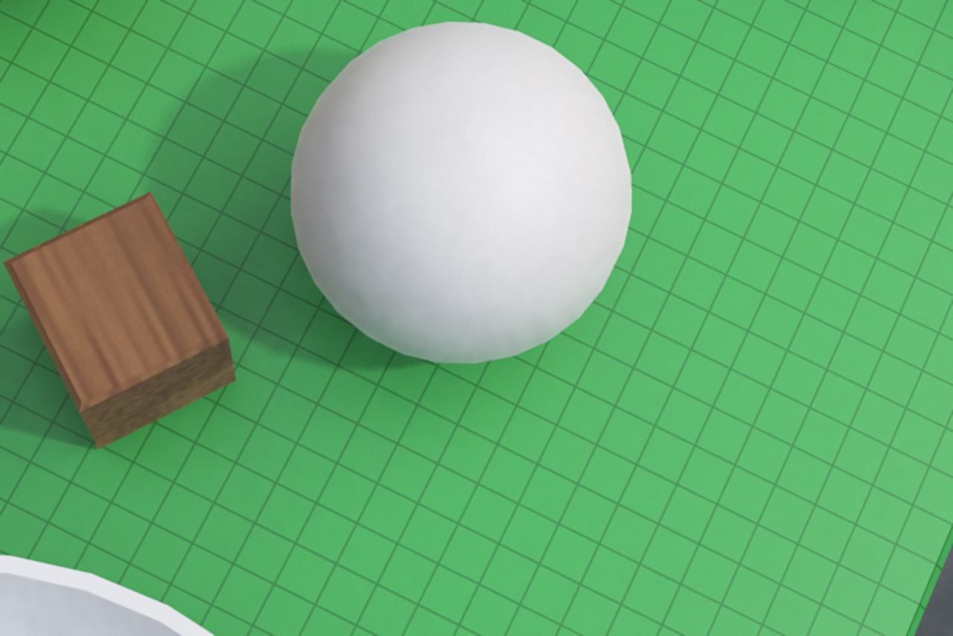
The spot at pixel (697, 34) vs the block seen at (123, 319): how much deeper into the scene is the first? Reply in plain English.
Close to 0.065 meters.
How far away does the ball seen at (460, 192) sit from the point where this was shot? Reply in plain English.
Its depth is about 0.354 meters.
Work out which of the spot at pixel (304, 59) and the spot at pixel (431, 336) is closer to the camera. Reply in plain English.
The spot at pixel (431, 336) sits closer.
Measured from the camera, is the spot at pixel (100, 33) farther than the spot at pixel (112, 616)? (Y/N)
Y
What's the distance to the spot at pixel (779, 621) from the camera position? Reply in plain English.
About 0.403 meters from the camera.
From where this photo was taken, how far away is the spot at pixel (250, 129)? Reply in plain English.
That's 0.423 meters.
